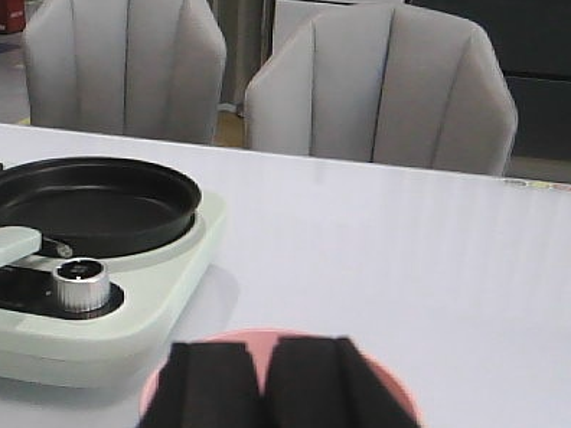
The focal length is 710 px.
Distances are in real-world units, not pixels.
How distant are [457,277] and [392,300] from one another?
0.268 ft

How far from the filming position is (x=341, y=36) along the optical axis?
4.392 ft

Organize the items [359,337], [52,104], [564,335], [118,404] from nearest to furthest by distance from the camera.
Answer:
1. [118,404]
2. [359,337]
3. [564,335]
4. [52,104]

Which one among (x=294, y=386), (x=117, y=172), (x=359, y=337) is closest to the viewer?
(x=294, y=386)

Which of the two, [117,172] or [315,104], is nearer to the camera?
[117,172]

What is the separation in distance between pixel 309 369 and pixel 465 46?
126.1 centimetres

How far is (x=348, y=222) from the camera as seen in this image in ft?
2.357

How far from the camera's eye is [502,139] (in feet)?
3.935

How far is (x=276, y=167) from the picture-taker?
34.06 inches

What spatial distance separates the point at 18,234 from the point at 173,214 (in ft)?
0.526

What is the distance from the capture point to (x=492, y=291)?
1.993 feet

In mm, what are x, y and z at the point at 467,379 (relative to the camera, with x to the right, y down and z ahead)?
(120, 110, 483)

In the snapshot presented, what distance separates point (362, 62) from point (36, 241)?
102.6cm

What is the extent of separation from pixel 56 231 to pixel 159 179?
107 millimetres

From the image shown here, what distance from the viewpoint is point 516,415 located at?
0.450 metres

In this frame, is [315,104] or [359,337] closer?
[359,337]

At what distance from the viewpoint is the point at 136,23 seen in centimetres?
176.8

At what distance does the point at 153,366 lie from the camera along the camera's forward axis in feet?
1.505

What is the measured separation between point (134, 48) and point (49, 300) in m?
1.470

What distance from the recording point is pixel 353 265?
24.69 inches

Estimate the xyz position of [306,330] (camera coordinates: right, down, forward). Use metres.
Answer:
(0.015, 0.085, 0.518)

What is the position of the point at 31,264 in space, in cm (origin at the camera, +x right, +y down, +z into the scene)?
(-16.0, 3.2, 44.1)

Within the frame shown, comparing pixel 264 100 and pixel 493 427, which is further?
pixel 264 100
